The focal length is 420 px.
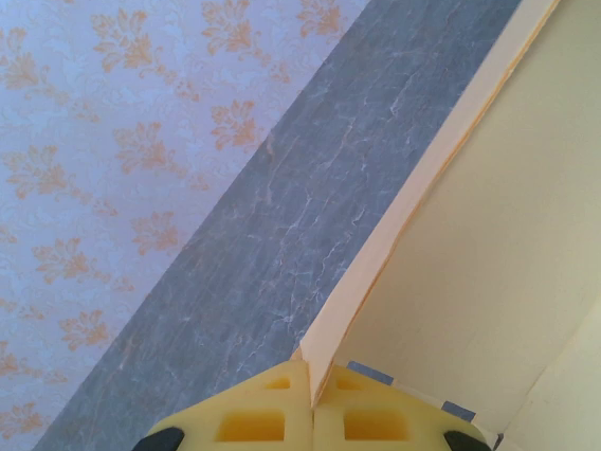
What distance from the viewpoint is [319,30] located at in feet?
1.391

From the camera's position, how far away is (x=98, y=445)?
40.0 cm

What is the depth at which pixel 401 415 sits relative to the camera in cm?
6.9

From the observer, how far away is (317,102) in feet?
1.334

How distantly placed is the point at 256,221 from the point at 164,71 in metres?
0.164

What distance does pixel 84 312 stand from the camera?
18.16 inches

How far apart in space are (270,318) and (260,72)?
0.251m

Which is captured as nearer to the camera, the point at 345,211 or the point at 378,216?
the point at 378,216

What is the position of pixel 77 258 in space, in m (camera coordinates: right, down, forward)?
(-0.231, 0.035, 0.433)

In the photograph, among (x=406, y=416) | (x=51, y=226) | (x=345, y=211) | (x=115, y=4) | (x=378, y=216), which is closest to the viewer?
(x=406, y=416)

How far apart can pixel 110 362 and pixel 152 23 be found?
1.168 ft

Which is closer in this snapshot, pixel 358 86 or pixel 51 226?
pixel 358 86

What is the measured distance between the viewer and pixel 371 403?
71mm

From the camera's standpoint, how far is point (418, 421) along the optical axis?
0.213 ft

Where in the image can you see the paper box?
(525,187)

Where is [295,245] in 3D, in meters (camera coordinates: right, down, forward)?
(-0.003, 0.015, 0.324)

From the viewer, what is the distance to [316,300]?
0.279 metres

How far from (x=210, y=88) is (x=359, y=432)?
39.1 cm
